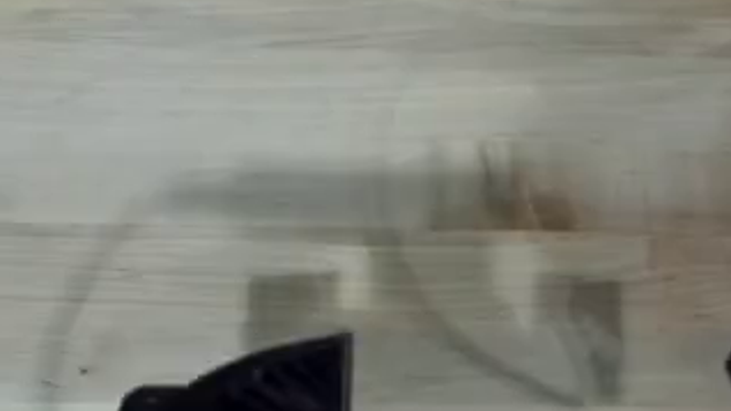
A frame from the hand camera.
is point (557, 393) closer than 80 cm to the camera
A) No
B) Yes
B) Yes
depth of point (421, 14)
A) 44.9 cm
B) 28.1 cm
A) 44.9 cm
Checking: how far is point (417, 334) from my camera right now?
A) 43.5 cm
B) 91.5 cm
A) 43.5 cm
What's the range from the camera to point (711, 198)?
A) 44.7 cm
B) 23.0 cm
A) 44.7 cm
Looking at this photo, what's the depth of point (525, 200)?
A) 17.2 cm
B) 44.3 cm
C) 27.6 cm
D) 71.1 cm
B) 44.3 cm
what is distance of point (297, 304) to the camera
A) 43.4 cm
B) 23.8 cm
C) 7.2 cm
D) 13.1 cm
A) 43.4 cm
how far away is point (417, 334) from point (525, 200)
A) 5.4 cm
B) 3.3 cm
C) 9.0 cm
C) 9.0 cm
Estimate how far from the lens point (460, 306) is.
A) 43.8 cm
B) 20.7 cm
C) 9.8 cm
A) 43.8 cm
